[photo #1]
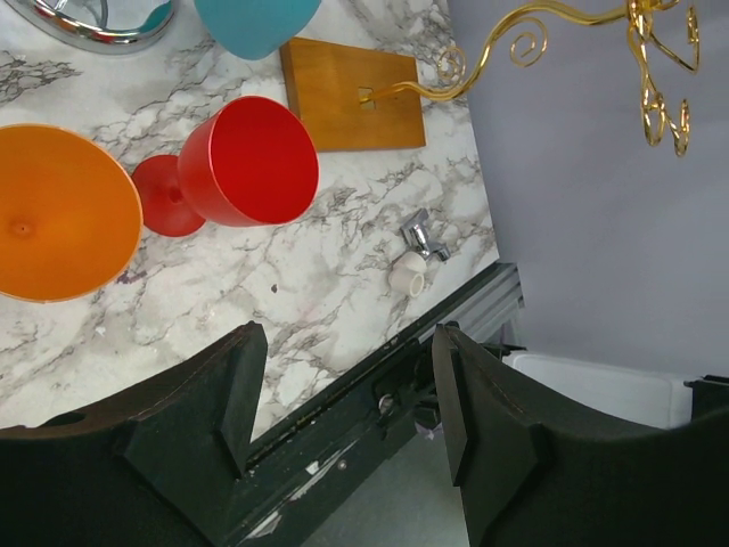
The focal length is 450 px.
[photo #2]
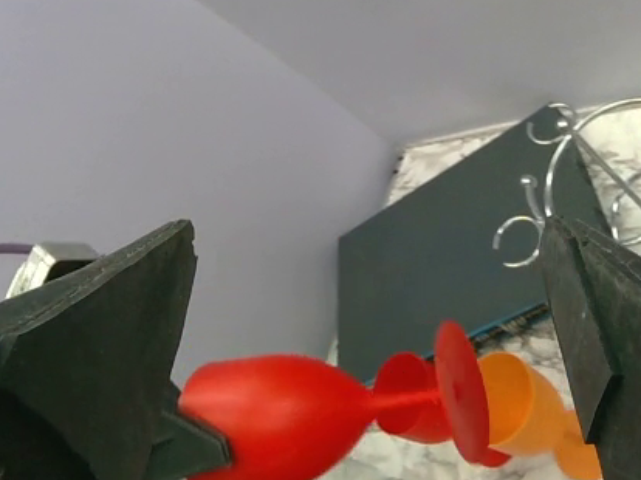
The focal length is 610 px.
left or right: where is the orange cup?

right

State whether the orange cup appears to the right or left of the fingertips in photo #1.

left

